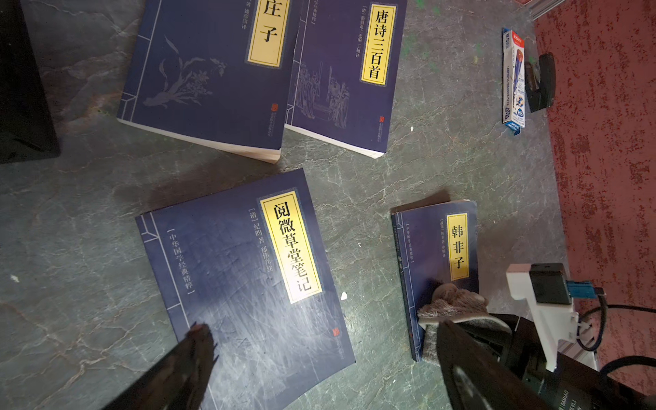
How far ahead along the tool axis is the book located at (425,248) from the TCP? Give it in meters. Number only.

0.194

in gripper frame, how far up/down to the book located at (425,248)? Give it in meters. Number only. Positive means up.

-0.106

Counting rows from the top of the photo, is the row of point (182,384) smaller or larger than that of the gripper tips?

Larger

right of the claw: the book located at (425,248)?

Yes

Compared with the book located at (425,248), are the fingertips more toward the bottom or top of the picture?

Bottom

